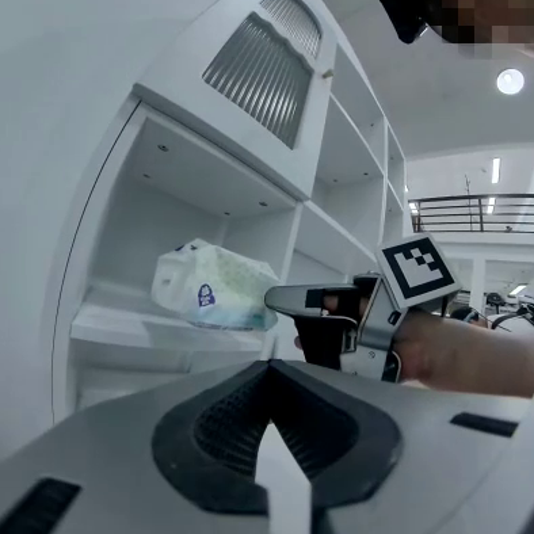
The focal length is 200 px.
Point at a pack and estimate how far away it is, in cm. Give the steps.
Location: (212, 285)
Edge pixels: (203, 326), (230, 251)
Size in the image = sqrt((230 - 203)**2 + (326 - 251)**2) = 80 px
Actual size ~ 8.2 cm
Depth = focal length * actual size / size in the image = 200 * 8.2 / 80 = 20.5 cm
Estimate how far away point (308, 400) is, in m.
0.07
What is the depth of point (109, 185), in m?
0.17
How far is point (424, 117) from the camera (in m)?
3.46
